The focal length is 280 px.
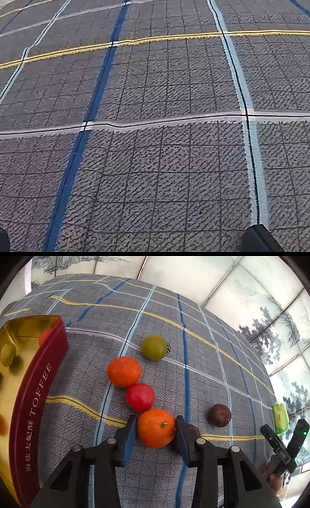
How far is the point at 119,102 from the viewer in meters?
0.19

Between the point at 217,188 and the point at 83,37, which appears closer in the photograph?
the point at 217,188

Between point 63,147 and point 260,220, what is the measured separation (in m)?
0.12

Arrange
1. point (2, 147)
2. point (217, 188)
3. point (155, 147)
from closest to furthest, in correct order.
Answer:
1. point (217, 188)
2. point (155, 147)
3. point (2, 147)

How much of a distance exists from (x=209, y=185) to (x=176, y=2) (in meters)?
0.25

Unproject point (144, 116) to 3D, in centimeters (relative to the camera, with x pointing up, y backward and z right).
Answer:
(0.6, -17.9, -0.7)

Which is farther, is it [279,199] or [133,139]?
[133,139]

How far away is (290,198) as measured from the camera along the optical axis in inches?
4.80

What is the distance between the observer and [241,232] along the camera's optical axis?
0.12 meters

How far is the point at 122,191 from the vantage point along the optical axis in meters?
0.14

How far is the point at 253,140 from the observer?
0.494ft

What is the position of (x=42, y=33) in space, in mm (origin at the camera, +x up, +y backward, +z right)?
(120, -318, -139)

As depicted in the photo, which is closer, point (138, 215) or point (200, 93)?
point (138, 215)

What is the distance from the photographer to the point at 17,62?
0.28m

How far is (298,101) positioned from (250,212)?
8.8 centimetres

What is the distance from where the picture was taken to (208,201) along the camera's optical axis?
130mm

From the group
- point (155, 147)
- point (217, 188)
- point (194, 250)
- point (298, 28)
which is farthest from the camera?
point (298, 28)

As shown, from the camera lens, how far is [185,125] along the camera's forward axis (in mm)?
167

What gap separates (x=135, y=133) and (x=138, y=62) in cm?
8.0

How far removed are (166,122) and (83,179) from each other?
61mm

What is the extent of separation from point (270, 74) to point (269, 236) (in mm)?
132

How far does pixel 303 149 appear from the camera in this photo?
140 millimetres

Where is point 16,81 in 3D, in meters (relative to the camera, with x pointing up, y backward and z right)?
(0.046, -0.245, -0.134)
